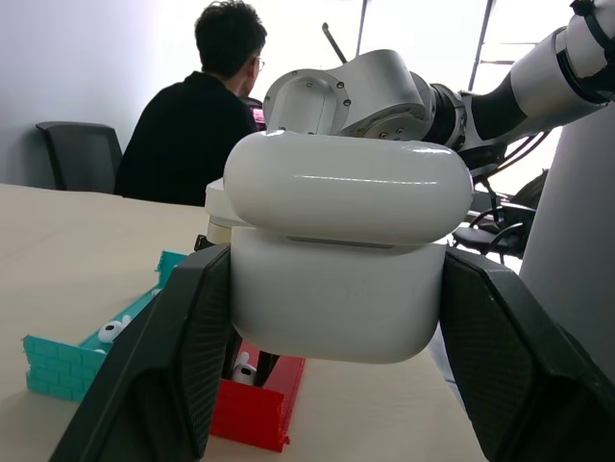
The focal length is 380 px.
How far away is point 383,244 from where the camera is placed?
0.273ft

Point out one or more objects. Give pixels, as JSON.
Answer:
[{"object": "person", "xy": [197, 121]}]

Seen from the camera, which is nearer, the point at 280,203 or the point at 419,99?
the point at 280,203

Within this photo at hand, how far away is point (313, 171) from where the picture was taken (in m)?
0.077

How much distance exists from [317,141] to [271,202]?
0.017 meters

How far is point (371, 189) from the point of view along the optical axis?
76 mm

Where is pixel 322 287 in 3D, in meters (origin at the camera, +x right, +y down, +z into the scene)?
(0.003, 0.012, 0.085)

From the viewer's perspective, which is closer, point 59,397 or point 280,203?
point 280,203

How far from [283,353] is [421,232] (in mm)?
42

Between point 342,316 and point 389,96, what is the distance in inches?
7.49

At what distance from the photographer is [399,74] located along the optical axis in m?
0.240

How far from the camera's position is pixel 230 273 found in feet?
0.295

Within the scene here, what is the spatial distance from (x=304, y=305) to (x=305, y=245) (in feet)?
0.044

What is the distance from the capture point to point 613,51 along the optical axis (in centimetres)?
25.8

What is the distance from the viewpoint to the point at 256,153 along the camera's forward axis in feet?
0.263

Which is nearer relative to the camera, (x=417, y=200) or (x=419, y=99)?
(x=417, y=200)

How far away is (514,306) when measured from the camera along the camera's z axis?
0.066 meters

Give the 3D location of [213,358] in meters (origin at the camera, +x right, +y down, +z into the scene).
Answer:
(-0.019, 0.025, 0.076)
